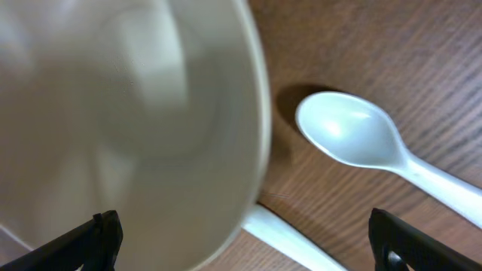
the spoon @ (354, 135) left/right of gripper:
right
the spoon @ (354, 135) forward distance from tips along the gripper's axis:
0.040 m
